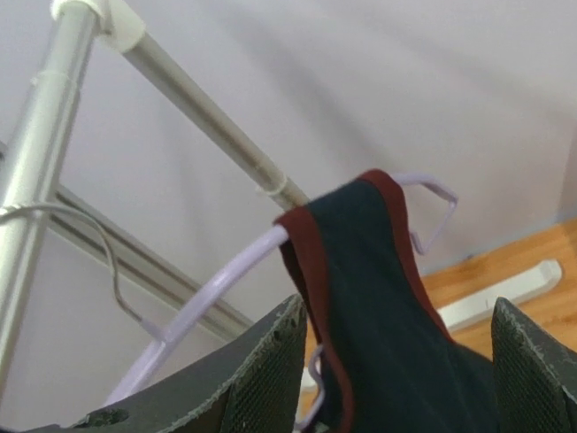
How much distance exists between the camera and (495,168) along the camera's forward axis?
0.65 metres

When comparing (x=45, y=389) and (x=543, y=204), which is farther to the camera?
(x=543, y=204)

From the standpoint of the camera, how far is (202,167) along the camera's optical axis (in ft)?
2.09

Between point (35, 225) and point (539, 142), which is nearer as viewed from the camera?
point (35, 225)

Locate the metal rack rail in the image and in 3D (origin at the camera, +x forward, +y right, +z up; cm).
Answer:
(29, 222), at (23.4, -9.3, -0.3)

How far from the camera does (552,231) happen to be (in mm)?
705

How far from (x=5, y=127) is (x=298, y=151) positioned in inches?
10.70

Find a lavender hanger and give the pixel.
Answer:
(205, 297)

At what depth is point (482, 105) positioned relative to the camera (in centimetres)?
58.0

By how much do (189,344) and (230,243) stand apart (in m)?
0.15

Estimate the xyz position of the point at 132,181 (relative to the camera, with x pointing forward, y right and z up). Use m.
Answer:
(0.650, -0.159, 0.037)

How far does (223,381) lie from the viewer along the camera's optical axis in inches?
3.60

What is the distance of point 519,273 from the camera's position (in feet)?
2.29

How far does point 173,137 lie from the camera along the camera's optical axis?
60.8 centimetres

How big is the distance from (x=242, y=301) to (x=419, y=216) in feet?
0.93

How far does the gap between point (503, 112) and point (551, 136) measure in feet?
0.24

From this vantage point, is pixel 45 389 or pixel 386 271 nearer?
pixel 386 271

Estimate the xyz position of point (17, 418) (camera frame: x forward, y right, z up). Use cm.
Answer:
(52.8, -22.4, -17.1)

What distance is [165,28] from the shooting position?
520 millimetres
